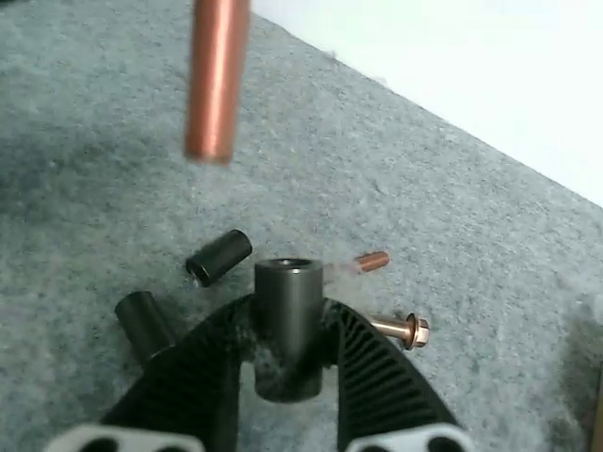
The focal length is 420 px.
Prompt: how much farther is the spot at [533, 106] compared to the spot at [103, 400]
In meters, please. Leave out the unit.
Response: 0.235

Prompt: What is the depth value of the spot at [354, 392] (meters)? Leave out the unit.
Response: 0.092

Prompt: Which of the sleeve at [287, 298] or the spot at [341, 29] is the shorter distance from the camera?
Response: sleeve at [287, 298]

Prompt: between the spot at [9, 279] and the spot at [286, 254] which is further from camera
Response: spot at [286, 254]

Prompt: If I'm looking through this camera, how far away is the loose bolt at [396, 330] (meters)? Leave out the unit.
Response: 0.235

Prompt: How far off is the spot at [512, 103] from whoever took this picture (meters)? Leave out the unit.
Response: 0.420

